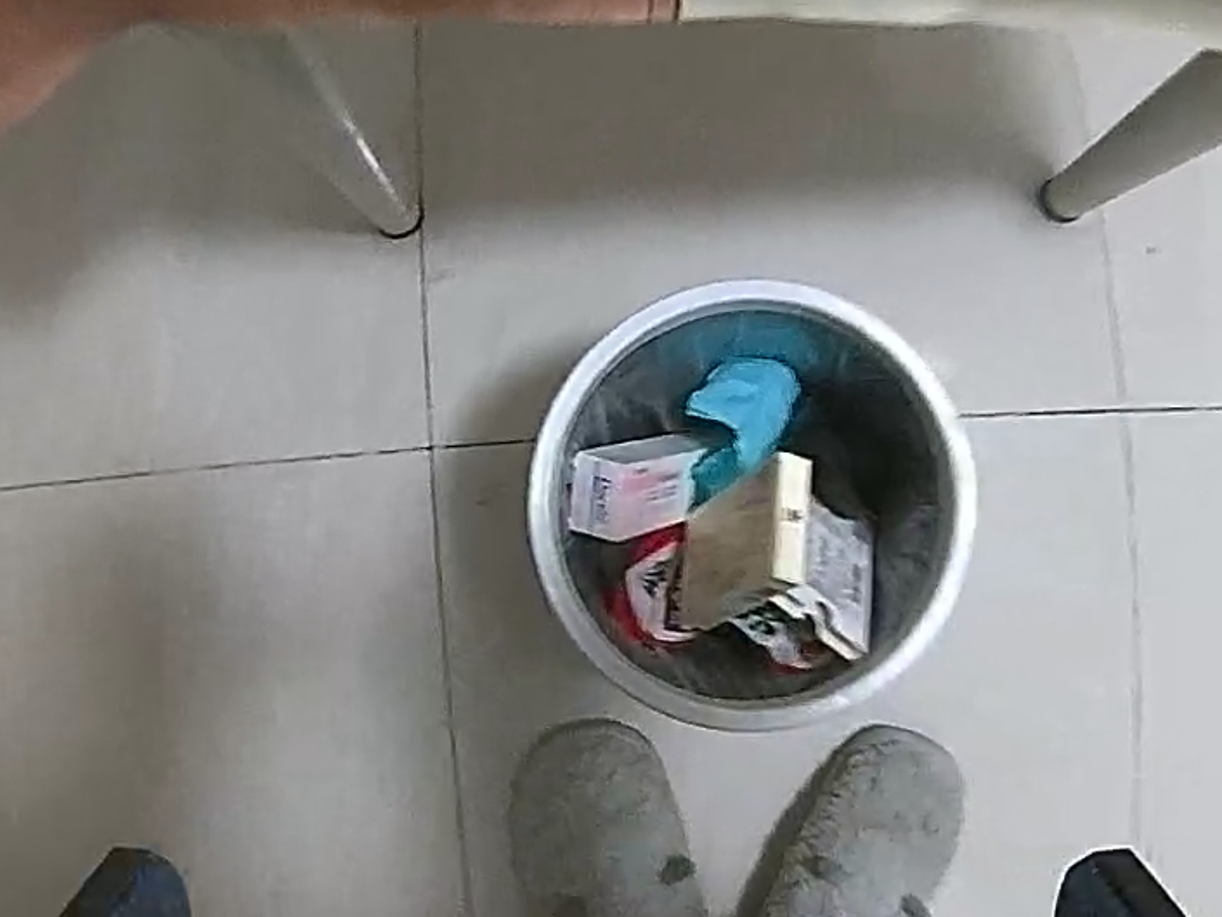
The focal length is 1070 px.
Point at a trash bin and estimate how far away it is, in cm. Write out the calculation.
Location: (881, 430)
Endpoints: (627, 319), (876, 692)
Size in the image = √((876 − 627)² + (692 − 319)²) = 448 px
Real size ≈ 24.8 cm
Distance from the camera = focal length × real size / size in the image = 1070 × 24.8 / 448 = 59.2 cm
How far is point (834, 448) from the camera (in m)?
0.69
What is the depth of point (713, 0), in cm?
37.8
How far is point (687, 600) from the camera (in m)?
0.64
